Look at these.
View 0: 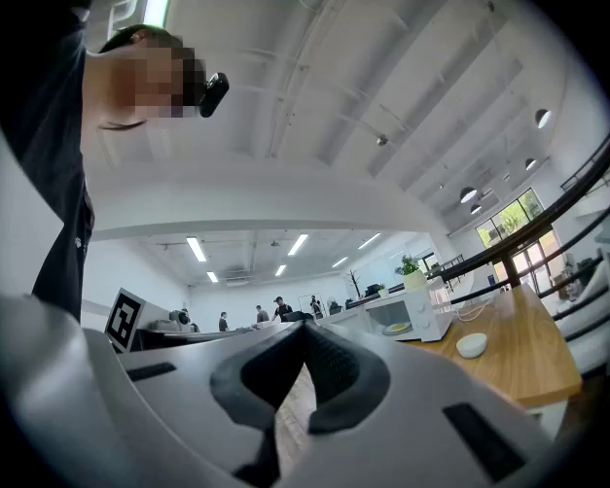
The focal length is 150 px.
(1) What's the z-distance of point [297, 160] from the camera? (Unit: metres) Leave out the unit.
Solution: 2.42
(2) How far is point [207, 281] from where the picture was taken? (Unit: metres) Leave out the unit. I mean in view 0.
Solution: 4.97
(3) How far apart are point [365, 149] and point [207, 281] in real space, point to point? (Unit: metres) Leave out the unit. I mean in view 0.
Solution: 6.49
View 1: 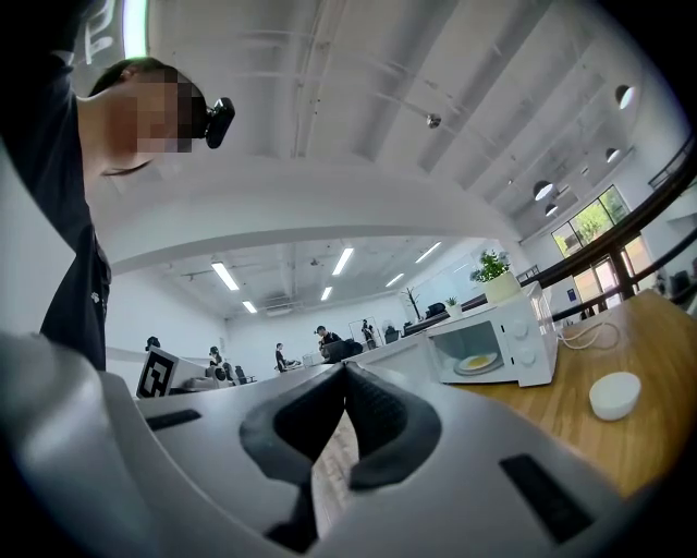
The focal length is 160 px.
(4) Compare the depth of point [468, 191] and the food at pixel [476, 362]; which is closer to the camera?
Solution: food at pixel [476, 362]
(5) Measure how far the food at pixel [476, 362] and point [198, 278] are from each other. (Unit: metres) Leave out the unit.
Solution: 4.62
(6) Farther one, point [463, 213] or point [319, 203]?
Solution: point [463, 213]
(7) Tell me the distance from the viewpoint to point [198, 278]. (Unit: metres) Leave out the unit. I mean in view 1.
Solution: 2.98
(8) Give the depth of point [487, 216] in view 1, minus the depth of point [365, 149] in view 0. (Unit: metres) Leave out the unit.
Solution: 0.69
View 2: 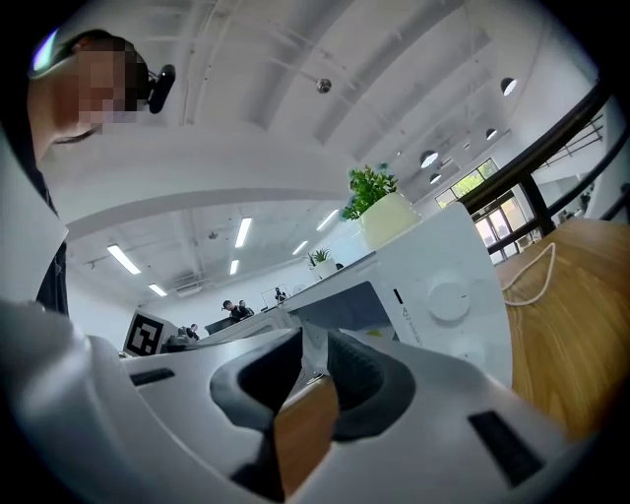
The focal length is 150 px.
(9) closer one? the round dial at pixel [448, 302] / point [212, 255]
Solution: round dial at pixel [448, 302]
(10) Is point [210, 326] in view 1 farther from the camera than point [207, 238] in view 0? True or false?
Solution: True.
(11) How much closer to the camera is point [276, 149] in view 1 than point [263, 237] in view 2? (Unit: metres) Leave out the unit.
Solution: 2.61
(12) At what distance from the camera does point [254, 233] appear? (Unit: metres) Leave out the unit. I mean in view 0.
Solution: 3.76
